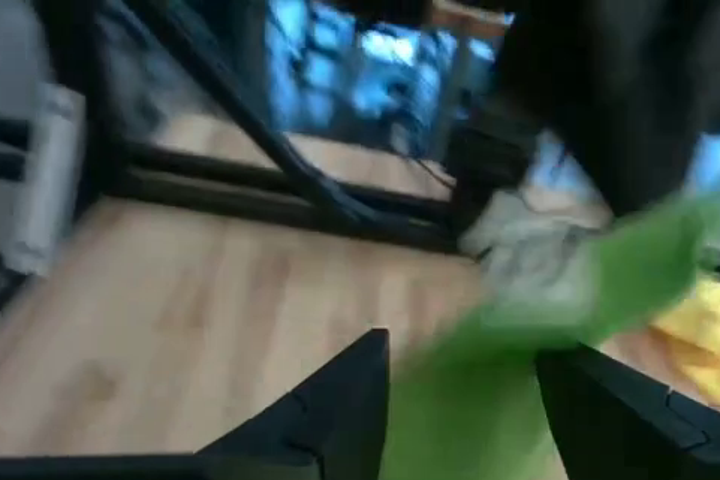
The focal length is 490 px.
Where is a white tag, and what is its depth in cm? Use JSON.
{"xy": [51, 171], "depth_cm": 38.4}
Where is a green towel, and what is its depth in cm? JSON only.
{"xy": [473, 374], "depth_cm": 11.0}
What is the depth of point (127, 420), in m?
0.319
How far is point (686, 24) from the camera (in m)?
0.123
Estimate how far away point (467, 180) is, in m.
0.490
